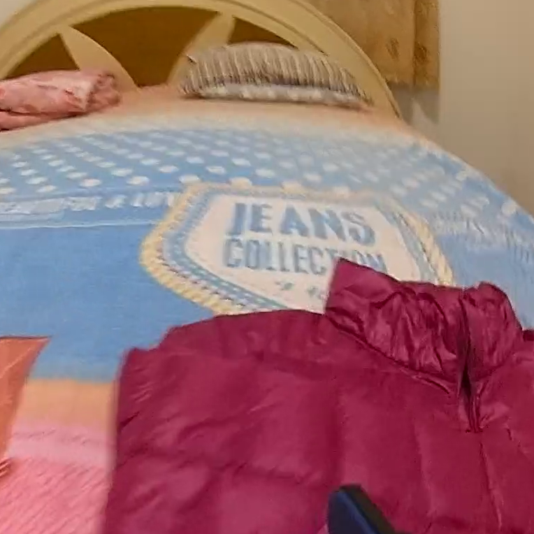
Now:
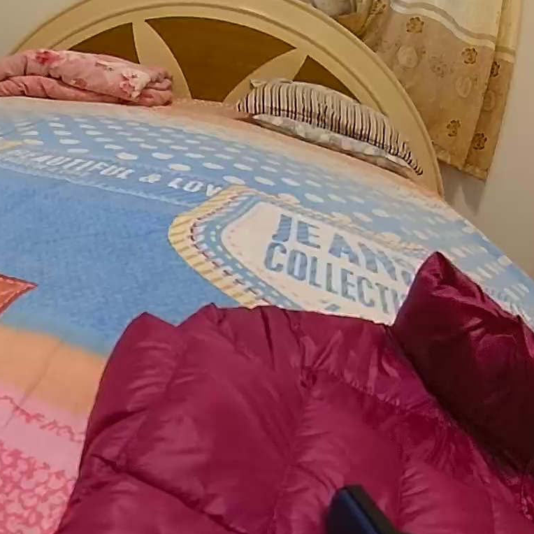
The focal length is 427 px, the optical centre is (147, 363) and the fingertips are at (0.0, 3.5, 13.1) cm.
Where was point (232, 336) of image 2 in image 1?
[196, 347]
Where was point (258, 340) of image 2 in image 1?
[216, 347]
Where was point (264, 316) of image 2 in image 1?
[220, 326]
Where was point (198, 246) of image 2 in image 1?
[167, 263]
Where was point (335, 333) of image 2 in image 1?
[276, 325]
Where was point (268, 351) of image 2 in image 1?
[224, 353]
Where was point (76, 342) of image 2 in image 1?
[90, 377]
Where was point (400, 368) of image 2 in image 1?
[332, 343]
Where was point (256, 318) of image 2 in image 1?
[213, 328]
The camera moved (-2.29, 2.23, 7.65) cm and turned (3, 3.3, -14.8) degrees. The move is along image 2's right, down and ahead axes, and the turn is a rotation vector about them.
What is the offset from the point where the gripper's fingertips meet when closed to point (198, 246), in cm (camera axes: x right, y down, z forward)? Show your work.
Same point in image 1: (167, 263)
Lens distortion: small
With the camera's turn undone = (167, 263) rotated by (-3, -3.3, 14.8) degrees = (164, 291)
Shift in y = 291 - 246 = 45 px
Pixels from centre = 291 - 363 = -72 px
Depth = (focal length × move down - pixels from centre × move ahead) / shift = (427 × 2.23 - (-72) × 7.65) / 45 = (952.21 - (-550.8)) / 45 = 1503.01 / 45 = 33.4 cm
Right of the camera ≈ 4.1 cm
Down from the camera ≈ -9.4 cm
From the fingertips = (right, down, depth) - fingertips = (4.1, -9.4, 33.4) - (0.0, 3.5, 13.1) = (4.1, -12.9, 20.3) cm
Between the fingers? no
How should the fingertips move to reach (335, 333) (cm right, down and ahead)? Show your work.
Same point in image 1: (276, 325)
Lens distortion: too large to triangulate
Estimated depth ≈ 19.4 cm
Right of the camera ≈ 9.2 cm
Down from the camera ≈ -1.4 cm
From the fingertips = (right, down, depth) - fingertips = (9.2, -1.4, 19.4) - (0.0, 3.5, 13.1) = (9.2, -4.9, 6.3) cm
Between the fingers? no
